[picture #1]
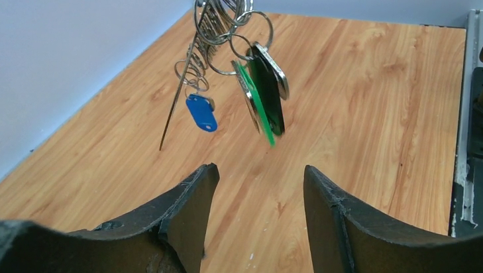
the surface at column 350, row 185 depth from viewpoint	39 cm.
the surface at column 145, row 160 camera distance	51 cm.
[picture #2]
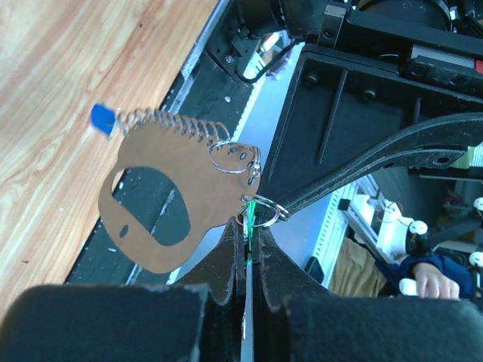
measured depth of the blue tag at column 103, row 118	34 cm.
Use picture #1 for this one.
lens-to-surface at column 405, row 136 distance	43 cm.
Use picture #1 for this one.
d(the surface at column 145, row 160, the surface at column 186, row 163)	8 cm.
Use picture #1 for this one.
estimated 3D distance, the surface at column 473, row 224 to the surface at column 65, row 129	72 cm.
